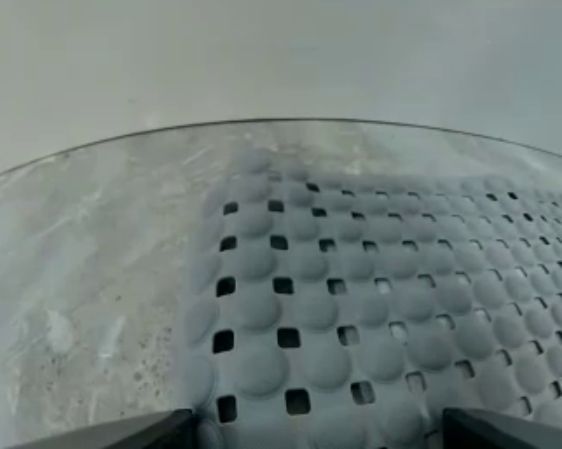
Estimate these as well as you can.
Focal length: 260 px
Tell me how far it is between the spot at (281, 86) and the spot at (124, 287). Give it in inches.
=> ~9.4 inches
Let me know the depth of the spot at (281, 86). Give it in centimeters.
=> ~27.5 centimeters
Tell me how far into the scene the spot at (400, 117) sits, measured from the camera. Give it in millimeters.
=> ~295 millimeters
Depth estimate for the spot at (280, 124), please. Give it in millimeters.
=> ~282 millimeters
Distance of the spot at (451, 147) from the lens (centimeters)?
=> ~26.5 centimeters
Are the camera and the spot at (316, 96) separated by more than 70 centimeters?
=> nope
